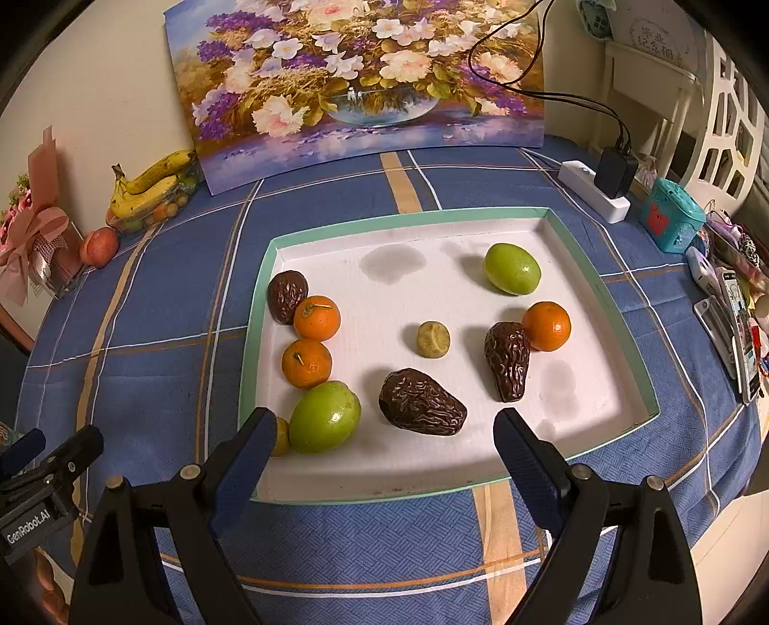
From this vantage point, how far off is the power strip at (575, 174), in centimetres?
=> 31.0
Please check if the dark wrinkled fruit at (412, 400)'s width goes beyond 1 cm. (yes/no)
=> Yes
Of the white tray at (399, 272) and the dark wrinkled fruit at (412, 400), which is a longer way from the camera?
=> white tray
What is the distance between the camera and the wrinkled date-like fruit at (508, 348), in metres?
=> 0.181
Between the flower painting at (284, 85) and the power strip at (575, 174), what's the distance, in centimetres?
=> 43.9
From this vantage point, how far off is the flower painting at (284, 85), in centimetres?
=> 30.2
